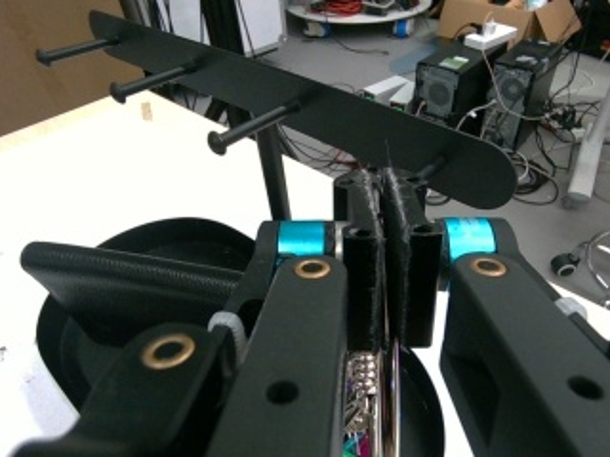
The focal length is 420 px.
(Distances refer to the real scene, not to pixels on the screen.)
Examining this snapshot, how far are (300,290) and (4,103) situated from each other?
197.0cm

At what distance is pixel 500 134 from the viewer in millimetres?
1475

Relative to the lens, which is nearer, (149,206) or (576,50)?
(149,206)

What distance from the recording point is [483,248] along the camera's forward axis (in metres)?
0.09

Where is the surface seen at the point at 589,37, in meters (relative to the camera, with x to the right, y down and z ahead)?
(1.564, -1.055, 2.124)

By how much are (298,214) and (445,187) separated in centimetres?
27.5

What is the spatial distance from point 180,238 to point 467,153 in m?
0.29

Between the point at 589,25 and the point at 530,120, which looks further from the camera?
the point at 589,25

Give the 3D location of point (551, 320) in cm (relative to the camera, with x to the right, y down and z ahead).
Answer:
(3.7, 1.4, 5.8)

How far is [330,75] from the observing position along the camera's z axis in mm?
2161

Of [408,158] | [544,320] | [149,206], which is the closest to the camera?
[544,320]

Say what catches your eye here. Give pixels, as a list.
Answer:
- metal ring (391,381)

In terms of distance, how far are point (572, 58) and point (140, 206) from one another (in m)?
2.49

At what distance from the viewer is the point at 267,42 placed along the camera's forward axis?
225.4 cm

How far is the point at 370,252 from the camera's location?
85mm

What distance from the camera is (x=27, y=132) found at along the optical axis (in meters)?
0.57

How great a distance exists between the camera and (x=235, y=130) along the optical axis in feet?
0.49

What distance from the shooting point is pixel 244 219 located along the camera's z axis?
40.0cm
